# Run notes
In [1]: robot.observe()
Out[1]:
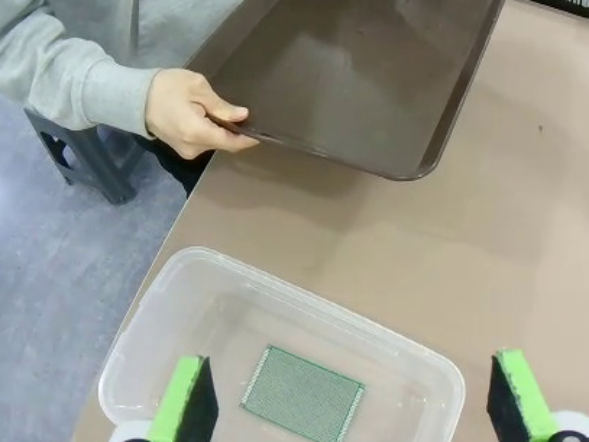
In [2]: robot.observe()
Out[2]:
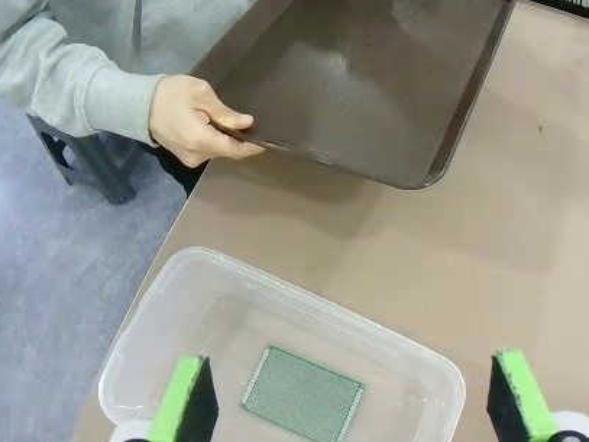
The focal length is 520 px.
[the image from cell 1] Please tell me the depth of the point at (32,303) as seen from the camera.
61.5 inches

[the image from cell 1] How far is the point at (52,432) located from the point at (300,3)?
54.6 inches

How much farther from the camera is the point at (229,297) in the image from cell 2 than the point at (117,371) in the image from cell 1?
4.6 inches

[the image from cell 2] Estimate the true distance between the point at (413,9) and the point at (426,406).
18.6 inches

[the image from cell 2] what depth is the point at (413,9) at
23.9 inches

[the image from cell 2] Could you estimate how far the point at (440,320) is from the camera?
22.4 inches

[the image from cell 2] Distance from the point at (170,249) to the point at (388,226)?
10.7 inches

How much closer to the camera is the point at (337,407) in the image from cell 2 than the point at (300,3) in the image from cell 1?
4.0 inches

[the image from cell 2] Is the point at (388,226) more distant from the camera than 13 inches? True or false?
true

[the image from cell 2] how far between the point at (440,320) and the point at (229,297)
9.7 inches

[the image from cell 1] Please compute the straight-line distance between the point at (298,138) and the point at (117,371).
11.7 inches

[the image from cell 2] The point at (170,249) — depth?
25.5 inches

